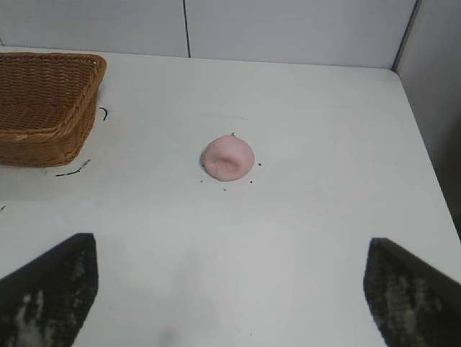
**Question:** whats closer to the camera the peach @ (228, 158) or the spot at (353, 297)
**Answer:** The spot at (353, 297)

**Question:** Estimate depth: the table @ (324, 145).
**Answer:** 21.0 inches

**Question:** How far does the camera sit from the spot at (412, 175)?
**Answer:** 19.5 inches

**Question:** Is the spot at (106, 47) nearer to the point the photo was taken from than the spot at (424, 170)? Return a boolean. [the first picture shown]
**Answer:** False

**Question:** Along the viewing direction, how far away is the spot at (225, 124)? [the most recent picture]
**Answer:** 22.1 inches

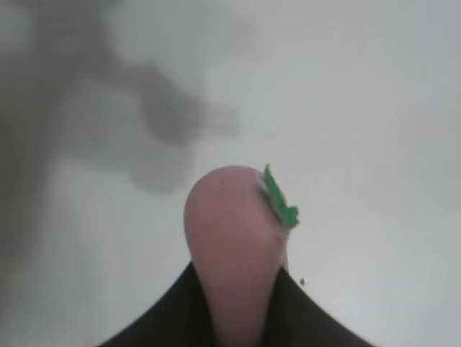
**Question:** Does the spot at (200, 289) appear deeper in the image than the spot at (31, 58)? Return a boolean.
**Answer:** False

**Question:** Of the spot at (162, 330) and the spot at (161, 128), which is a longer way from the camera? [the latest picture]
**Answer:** The spot at (161, 128)

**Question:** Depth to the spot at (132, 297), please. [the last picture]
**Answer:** 10.8 inches

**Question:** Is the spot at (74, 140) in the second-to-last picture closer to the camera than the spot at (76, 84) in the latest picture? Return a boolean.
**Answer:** False

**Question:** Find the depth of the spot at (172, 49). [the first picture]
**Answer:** 27.0 inches

